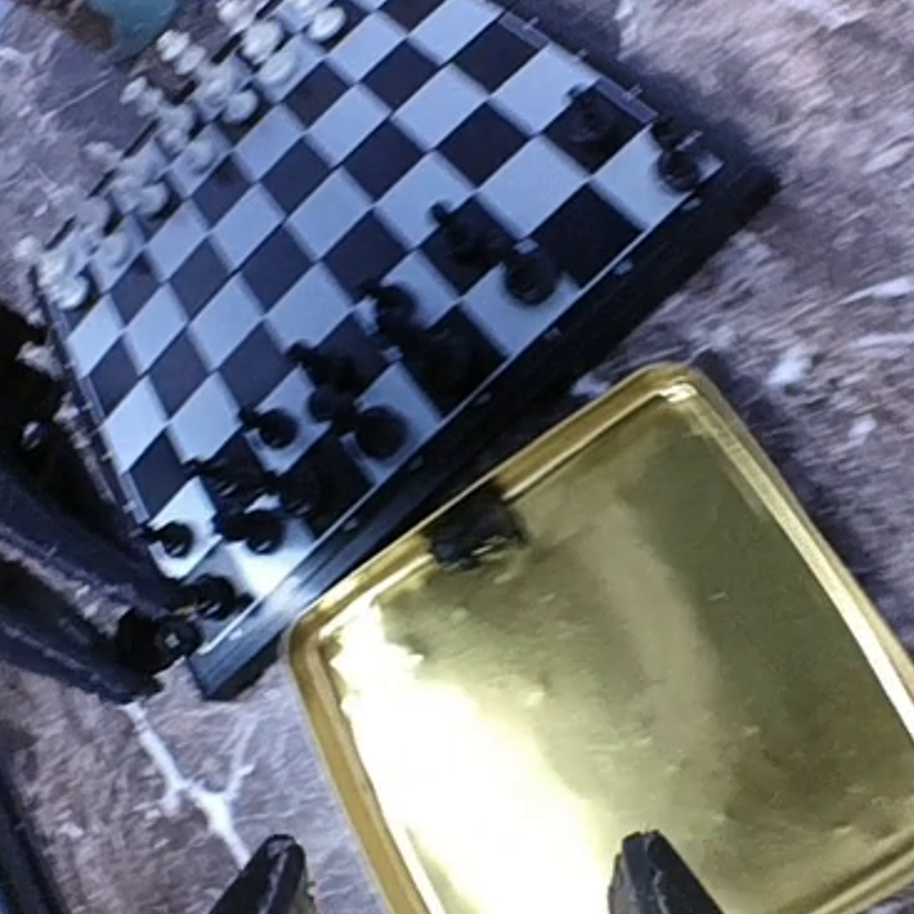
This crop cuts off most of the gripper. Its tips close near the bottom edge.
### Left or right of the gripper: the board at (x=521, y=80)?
right

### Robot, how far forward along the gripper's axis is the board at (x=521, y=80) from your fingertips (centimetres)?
28.3

